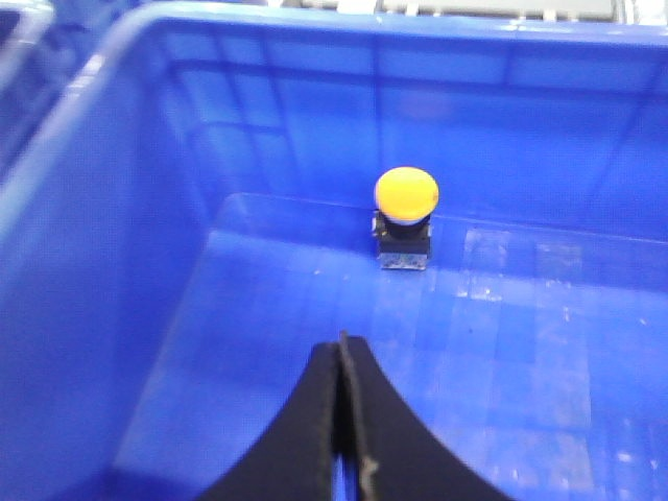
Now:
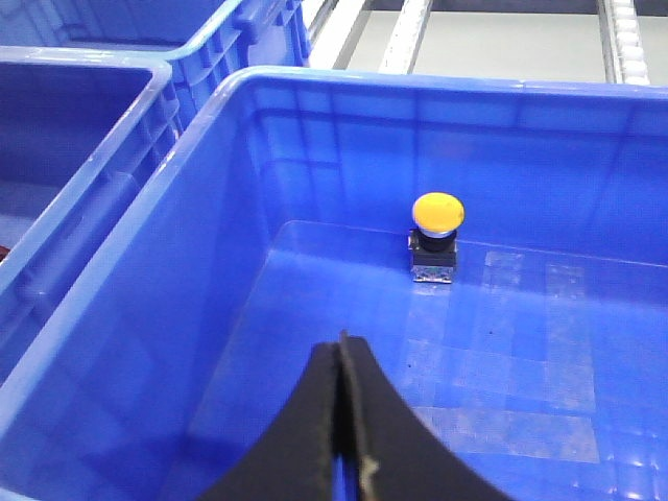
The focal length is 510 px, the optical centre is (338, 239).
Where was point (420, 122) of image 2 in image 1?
[381, 78]
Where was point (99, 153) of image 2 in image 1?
out of view
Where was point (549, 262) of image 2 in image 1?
[541, 241]
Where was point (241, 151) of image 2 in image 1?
[155, 119]
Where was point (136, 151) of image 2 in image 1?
[11, 126]
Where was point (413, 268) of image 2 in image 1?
[380, 256]
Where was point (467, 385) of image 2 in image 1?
[442, 397]
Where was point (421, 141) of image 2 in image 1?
[384, 102]
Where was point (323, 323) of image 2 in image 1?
[274, 322]
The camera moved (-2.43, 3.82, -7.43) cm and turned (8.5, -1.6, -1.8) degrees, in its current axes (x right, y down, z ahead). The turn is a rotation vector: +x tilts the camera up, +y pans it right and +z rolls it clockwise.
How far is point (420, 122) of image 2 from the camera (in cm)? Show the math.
Match in image 1: (381, 78)
Lens distortion: small
Corrected for the turn = (381, 78) rotated by (-8.5, 1.6, 1.8) degrees = (397, 159)
Shift in y = 159 - 122 = 37 px
Pixels from centre = 159 - 239 = -80 px
Depth = (focal length * move down - pixels from centre * move ahead) / shift = (510 * 3.82 - (-80) * (-7.43)) / 37 = (1948.2 - 594.4) / 37 = 1353.8 / 37 = 36.6 cm
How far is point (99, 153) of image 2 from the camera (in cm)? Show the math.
Match in image 1: out of view, so can't triangulate
Estimated depth ~ 31.9 cm
